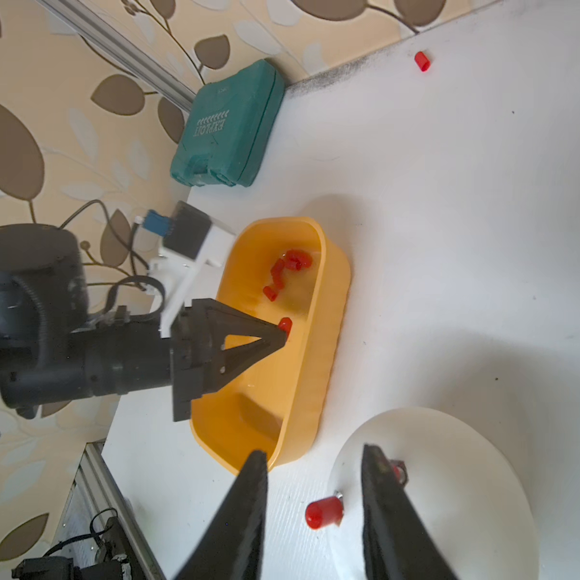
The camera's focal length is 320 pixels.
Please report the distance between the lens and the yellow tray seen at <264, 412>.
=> 15.5in
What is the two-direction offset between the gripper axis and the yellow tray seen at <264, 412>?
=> Left 2.2in and down 8.5in
